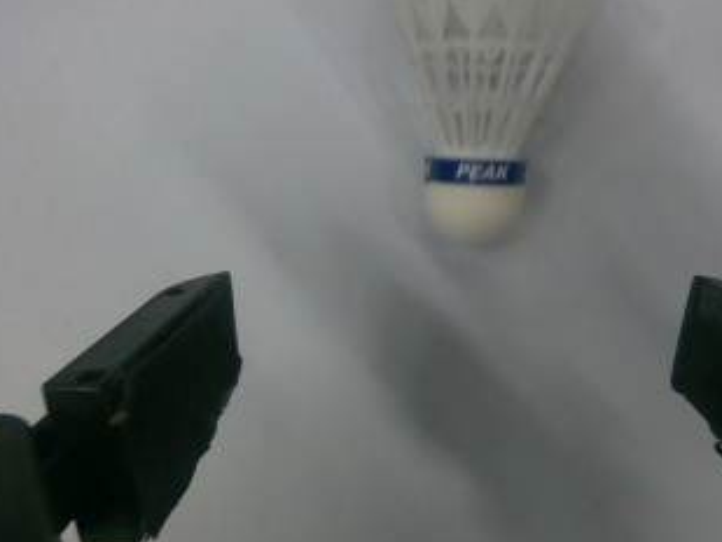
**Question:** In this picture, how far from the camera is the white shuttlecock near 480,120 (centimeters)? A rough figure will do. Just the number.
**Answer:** 11

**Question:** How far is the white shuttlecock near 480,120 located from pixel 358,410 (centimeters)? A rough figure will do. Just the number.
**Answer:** 8

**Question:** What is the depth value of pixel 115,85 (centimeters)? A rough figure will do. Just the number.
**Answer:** 15

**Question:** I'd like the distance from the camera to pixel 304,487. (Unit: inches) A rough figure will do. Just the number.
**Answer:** 6

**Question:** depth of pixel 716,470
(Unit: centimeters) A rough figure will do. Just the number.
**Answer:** 13

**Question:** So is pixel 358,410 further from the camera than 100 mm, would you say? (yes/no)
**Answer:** yes

